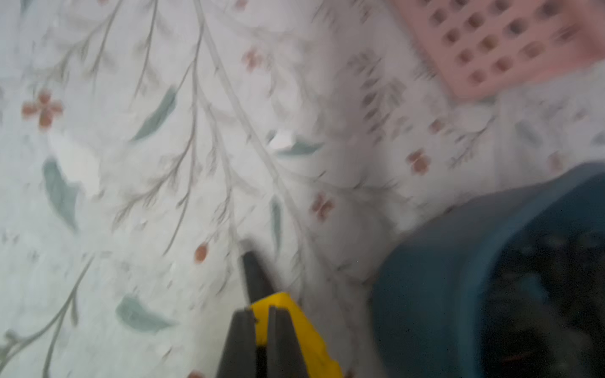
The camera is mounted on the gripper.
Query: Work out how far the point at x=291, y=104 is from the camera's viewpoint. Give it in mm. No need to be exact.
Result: Estimated at 166 millimeters.
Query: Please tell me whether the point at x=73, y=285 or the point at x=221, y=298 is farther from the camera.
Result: The point at x=221, y=298 is further.
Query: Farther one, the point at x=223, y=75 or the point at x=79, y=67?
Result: The point at x=223, y=75 is further away.
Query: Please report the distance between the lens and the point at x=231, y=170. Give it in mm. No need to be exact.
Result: I'd estimate 144 millimeters.
